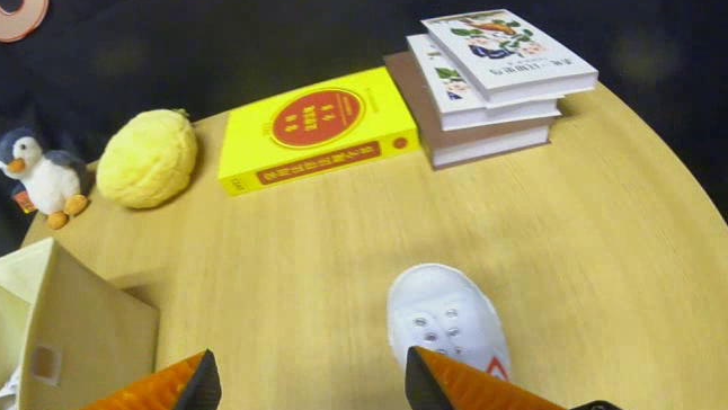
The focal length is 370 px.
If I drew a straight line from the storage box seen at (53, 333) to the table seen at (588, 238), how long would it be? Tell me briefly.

About 48.7 cm apart.

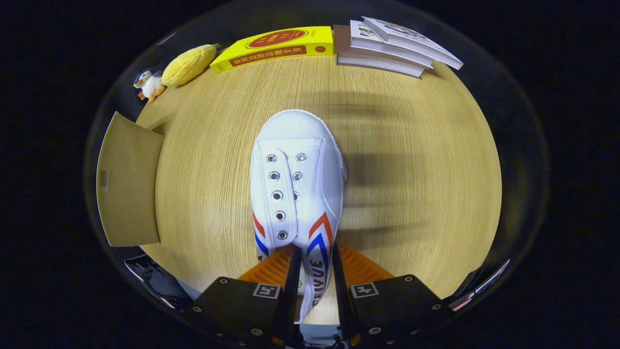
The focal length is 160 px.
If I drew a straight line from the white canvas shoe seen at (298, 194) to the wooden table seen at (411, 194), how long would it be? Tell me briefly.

About 12.9 cm apart.

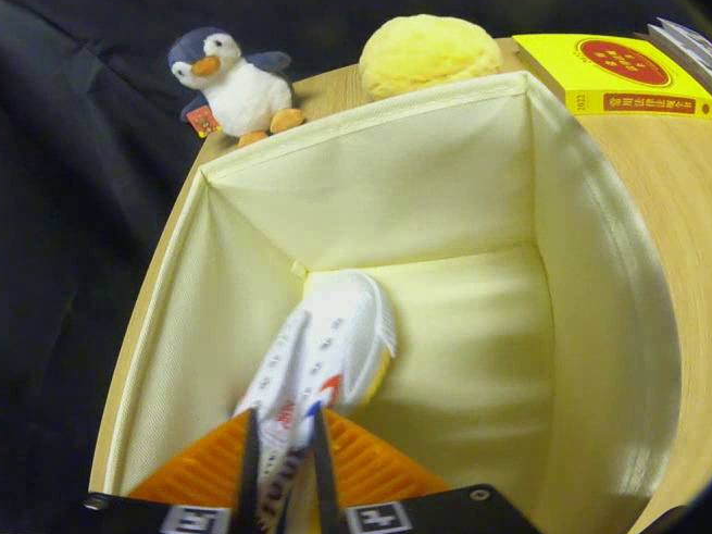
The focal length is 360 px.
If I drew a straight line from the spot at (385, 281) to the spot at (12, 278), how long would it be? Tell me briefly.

About 69.2 cm apart.

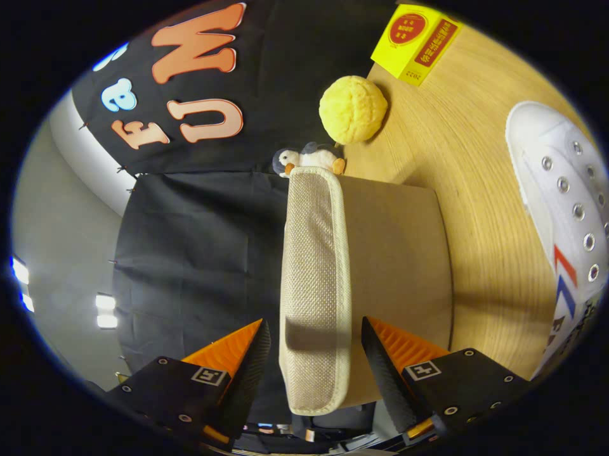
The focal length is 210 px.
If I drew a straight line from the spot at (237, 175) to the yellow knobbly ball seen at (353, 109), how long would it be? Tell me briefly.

About 85.3 cm apart.

